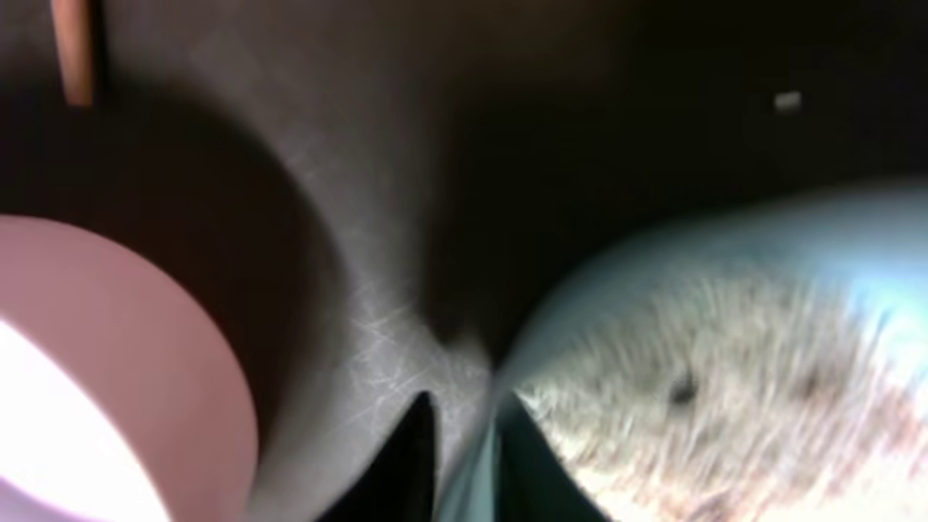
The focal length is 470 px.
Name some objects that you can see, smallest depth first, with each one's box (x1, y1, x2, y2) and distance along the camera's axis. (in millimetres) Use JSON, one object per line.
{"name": "pink cup", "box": [0, 216, 257, 522], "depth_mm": 70}
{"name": "light blue bowl", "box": [439, 186, 928, 522], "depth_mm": 96}
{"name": "brown wooden stick", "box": [51, 0, 94, 107], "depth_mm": 99}

